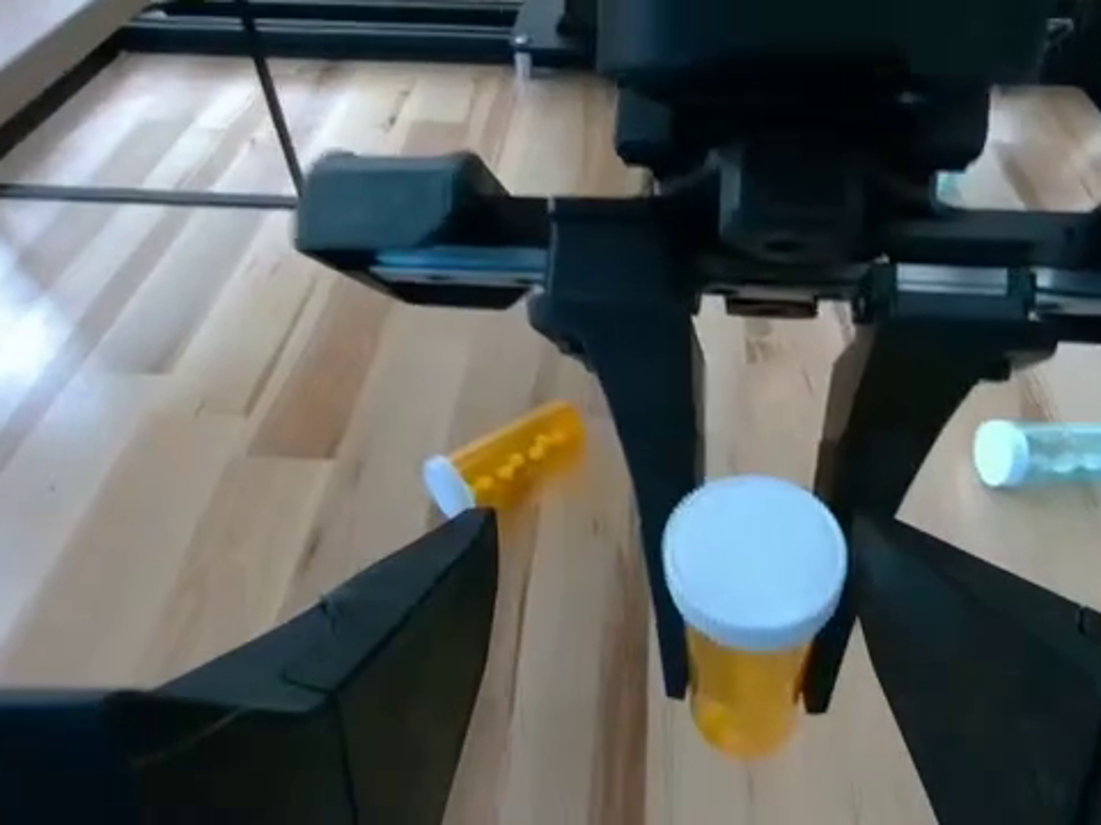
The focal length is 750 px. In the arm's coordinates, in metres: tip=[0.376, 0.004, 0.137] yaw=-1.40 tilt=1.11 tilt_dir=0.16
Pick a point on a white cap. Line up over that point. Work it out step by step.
White cap: pixel (751, 535)
Spot straight below the gripper: (690, 548)
Error right in the image: about 0.009 m
Error up in the image: about 0.001 m
Image right, in the arm's axes = (cos(yaw), sin(yaw)) = (cos(-1.40), sin(-1.40)) = (0.170, -0.985)
Image up, in the arm's axes = (-sin(yaw), cos(yaw)) = (0.985, 0.170)
Move = error right * image right + error up * image up = 0.009 * (0.170, -0.985) + 0.001 * (0.985, 0.170) = (0.003, -0.009) m
Target = tip + move = (0.376, 0.004) + (0.003, -0.009) = (0.379, -0.005) m
Distance to move = sqrt(0.003^2 + (-0.009)^2) = 0.009 m
Lined up to begin with (within 0.02 m)? 0.009 < 0.02, so yes
